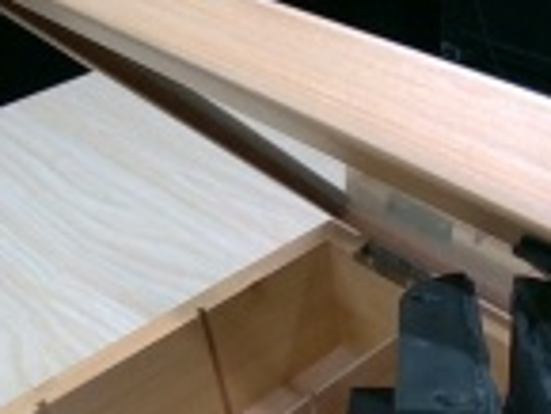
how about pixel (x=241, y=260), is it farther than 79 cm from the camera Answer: No
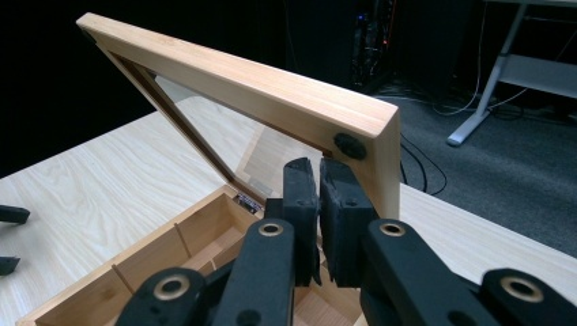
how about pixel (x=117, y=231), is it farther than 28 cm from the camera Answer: Yes
